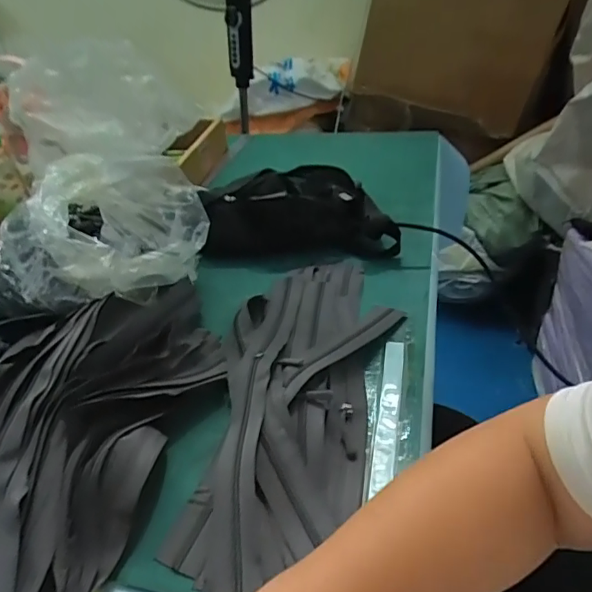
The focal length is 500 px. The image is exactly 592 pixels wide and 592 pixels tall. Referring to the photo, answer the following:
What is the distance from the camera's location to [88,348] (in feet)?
1.54

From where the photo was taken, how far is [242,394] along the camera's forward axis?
1.557 feet

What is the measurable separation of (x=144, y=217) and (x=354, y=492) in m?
0.43

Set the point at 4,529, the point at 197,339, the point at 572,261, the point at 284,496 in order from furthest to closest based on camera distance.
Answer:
the point at 572,261 > the point at 197,339 > the point at 284,496 > the point at 4,529

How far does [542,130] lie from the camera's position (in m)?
1.45

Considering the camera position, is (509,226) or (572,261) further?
(509,226)

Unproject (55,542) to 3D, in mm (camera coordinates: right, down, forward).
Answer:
(-175, 180, 366)

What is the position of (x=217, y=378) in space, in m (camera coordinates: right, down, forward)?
(-0.079, 0.083, 0.510)

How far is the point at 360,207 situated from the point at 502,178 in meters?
1.04

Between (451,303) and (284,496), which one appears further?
(451,303)

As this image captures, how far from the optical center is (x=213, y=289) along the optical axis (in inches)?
24.62

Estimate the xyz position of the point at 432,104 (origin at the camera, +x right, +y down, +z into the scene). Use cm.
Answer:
(39.8, -55.8, 146.8)

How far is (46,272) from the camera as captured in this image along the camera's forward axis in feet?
1.73

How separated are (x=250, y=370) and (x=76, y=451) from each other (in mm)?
167

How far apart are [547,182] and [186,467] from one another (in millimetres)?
1229

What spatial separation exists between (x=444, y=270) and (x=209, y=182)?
0.91 m

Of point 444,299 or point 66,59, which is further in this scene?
point 444,299

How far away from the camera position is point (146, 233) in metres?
0.62

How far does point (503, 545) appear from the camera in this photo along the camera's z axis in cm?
30.0

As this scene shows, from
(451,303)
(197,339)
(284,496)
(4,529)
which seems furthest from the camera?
(451,303)

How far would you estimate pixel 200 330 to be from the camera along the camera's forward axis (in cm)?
57.3

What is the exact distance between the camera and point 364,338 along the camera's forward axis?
541 mm

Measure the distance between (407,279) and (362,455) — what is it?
266 millimetres
